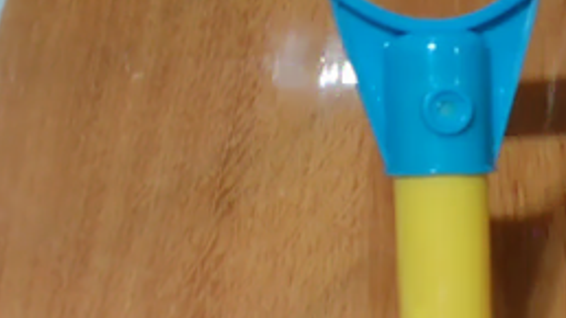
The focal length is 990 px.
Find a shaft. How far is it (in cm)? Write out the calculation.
Position in the image: (442, 279)
Endpoints: (400, 314), (492, 310)
Span in the image = sqrt((492 - 400)**2 + (314 - 310)**2) = 92 px
True span ~ 1.6 cm
Depth = focal length * true span / span in the image = 990 * 1.6 / 92 = 17.2 cm
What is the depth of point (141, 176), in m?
0.384
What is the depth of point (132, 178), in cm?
38.4
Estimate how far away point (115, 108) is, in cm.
39.8
